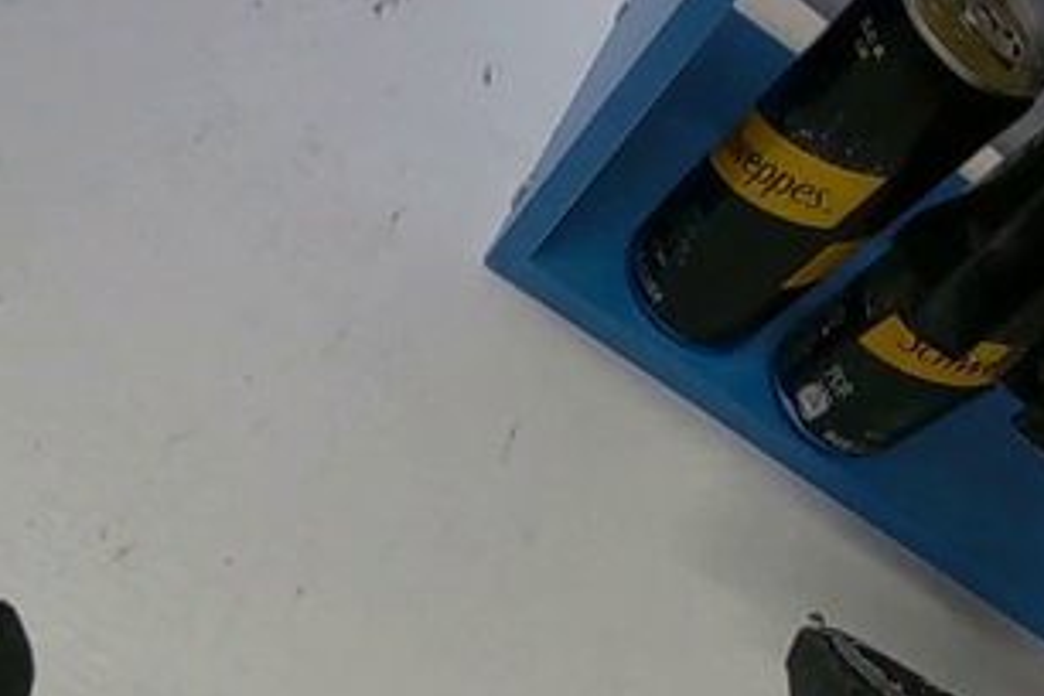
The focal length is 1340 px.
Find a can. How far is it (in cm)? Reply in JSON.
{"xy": [933, 59], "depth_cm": 35.2}
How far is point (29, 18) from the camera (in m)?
0.426
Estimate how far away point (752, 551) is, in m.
0.456
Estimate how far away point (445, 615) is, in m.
0.395
